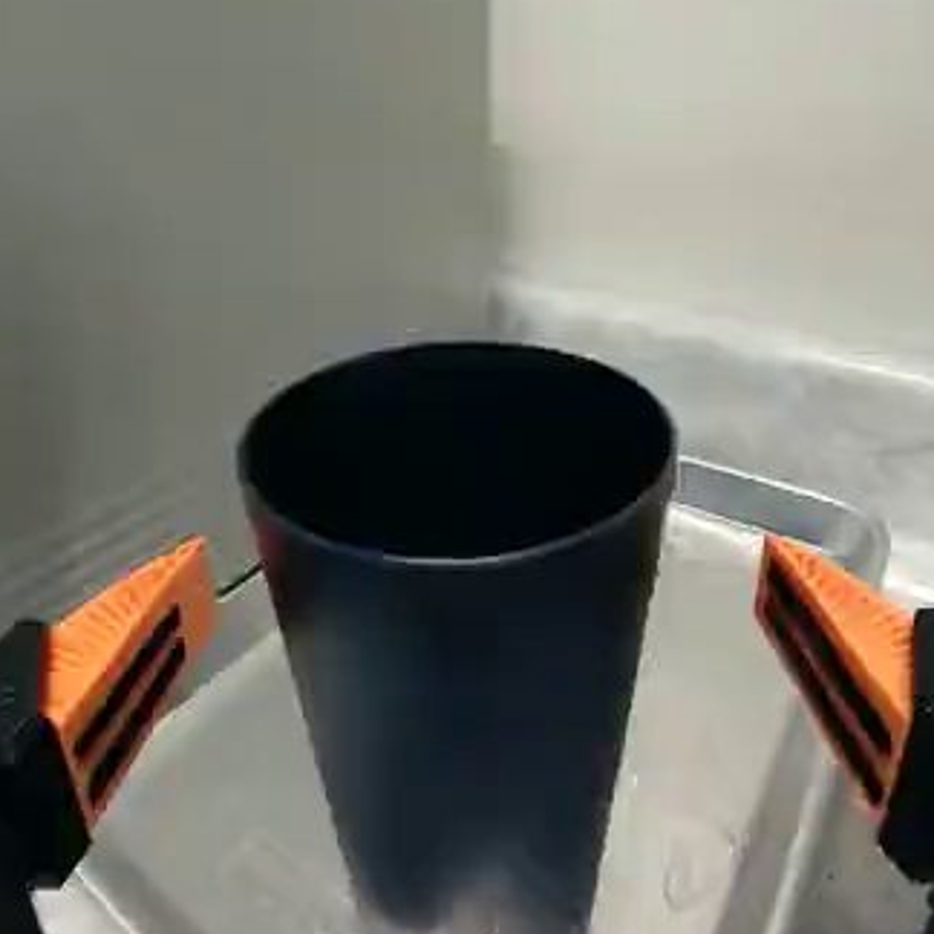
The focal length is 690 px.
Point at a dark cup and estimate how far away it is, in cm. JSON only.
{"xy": [456, 500], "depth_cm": 18.8}
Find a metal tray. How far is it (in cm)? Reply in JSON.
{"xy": [217, 863], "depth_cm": 22.6}
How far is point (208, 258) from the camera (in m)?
0.253
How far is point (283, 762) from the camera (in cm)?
25.9
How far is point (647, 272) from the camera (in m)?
0.421
